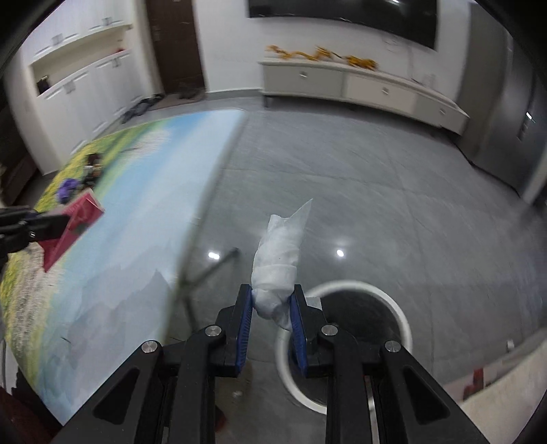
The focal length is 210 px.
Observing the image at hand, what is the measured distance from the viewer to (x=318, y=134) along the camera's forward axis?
1.179 meters

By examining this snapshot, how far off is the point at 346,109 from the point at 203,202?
70.03 inches

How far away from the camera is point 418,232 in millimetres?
737

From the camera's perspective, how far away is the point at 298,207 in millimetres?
828

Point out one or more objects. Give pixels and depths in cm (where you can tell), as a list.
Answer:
- bin (403,318): 31.6 cm
- tissue wad (279,263): 11.4 cm
- red wrapper (75,225)
- table (137,239): 19.7 cm

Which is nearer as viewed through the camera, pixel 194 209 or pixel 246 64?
pixel 194 209

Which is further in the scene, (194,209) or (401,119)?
(401,119)

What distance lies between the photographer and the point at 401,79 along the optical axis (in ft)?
3.503

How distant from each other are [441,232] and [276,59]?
62.07 inches

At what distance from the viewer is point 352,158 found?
102.5 cm

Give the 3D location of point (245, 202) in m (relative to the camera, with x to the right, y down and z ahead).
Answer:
(-0.102, -0.144, 0.851)

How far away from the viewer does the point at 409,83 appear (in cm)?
102.6

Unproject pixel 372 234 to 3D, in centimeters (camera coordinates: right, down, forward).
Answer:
(39.0, -1.3, 74.2)

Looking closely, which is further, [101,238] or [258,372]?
[258,372]

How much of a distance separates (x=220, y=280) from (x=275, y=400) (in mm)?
410

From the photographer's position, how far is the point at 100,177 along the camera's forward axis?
0.281 metres

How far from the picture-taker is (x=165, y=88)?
2071 millimetres

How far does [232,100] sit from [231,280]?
1728mm
